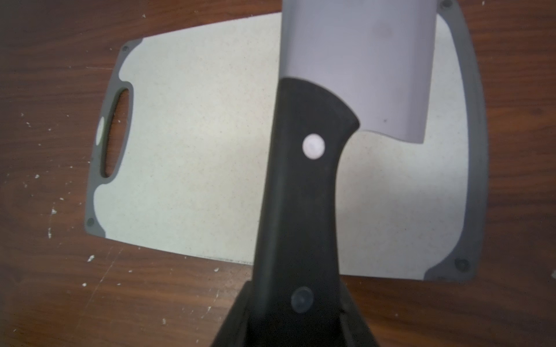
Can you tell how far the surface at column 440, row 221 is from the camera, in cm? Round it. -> 14 centimeters, roughly.
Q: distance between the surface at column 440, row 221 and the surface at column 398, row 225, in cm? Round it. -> Just about 3 centimeters.
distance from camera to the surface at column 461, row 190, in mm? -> It's 138 millimeters away.
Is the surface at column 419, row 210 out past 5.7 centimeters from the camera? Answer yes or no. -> Yes.
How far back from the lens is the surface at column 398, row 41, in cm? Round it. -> Somewhere near 8 centimeters.
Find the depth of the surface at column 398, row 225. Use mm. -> Roughly 141 millimeters.
